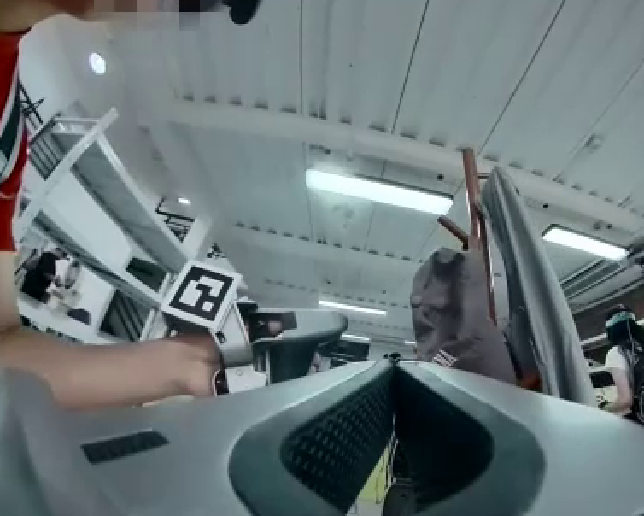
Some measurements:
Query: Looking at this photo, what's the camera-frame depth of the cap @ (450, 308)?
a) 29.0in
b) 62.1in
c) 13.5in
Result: c
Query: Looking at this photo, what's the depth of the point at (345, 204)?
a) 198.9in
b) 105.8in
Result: b
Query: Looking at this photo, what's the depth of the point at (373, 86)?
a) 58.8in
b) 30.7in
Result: a
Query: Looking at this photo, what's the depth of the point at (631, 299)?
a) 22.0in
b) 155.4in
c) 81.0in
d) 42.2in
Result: c
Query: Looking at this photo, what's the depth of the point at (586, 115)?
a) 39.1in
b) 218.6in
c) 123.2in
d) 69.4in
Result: a
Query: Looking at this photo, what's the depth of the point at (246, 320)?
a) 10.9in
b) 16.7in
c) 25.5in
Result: a
